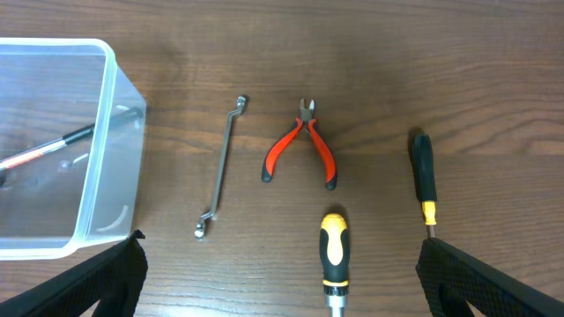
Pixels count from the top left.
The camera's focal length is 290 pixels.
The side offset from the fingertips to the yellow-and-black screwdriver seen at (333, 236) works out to 0.051 m to the right.
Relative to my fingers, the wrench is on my left.
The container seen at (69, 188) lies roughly 0.317 m from the fingertips.
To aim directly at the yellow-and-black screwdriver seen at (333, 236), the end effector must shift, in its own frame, down.
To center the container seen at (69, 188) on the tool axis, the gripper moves 0.233 m to the left and 0.090 m down.
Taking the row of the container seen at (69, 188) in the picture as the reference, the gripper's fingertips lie below it.
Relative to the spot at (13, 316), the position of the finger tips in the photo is higher.
